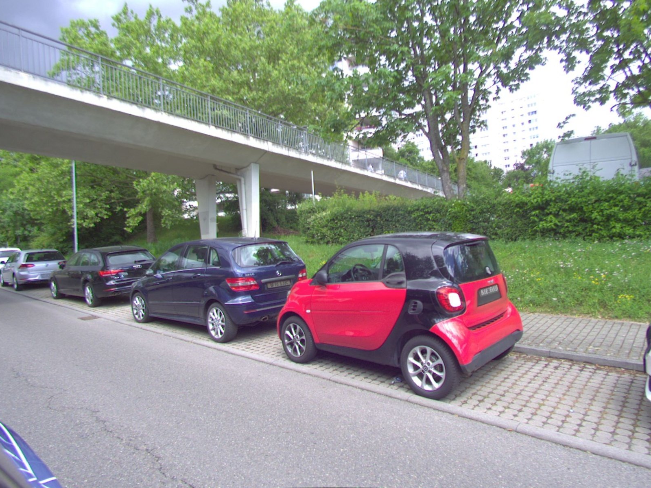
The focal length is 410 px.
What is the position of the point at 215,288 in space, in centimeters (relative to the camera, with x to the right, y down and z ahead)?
(-169, 66, 629)

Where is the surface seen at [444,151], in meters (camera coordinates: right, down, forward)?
(3.26, -2.47, 11.04)

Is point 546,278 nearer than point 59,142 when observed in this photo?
Yes

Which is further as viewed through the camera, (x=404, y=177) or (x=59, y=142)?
(x=404, y=177)

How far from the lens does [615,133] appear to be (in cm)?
975

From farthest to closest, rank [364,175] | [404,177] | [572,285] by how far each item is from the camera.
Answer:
[404,177], [364,175], [572,285]

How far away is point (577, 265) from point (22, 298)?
15167mm

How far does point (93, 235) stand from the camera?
34145 millimetres

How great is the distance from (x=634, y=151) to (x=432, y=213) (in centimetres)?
486

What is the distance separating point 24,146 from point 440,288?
15.6 m

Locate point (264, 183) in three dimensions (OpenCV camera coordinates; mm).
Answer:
(-3444, -3340, 23128)

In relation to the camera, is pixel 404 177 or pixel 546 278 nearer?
pixel 546 278

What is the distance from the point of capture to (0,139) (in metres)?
13.3

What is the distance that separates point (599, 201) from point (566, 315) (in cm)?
401

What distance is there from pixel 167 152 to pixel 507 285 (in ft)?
46.5

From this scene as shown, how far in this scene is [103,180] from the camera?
111 feet

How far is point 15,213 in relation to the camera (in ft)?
120

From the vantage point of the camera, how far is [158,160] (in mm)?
17320

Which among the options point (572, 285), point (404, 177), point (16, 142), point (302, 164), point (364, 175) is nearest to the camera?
point (572, 285)

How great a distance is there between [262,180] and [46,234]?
20134 millimetres

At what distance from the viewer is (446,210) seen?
34.7ft

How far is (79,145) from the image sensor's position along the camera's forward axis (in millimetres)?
14841

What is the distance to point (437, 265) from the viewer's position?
3806 millimetres
